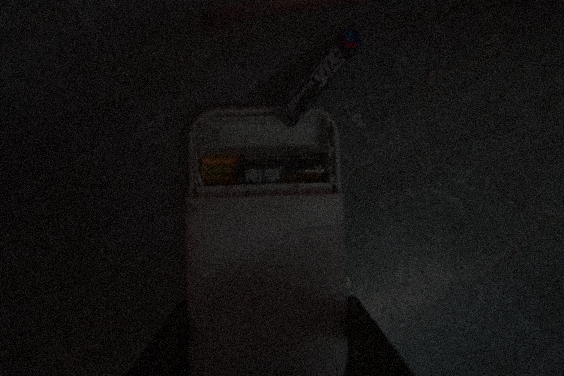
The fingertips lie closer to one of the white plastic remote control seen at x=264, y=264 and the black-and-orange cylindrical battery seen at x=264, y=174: the white plastic remote control.
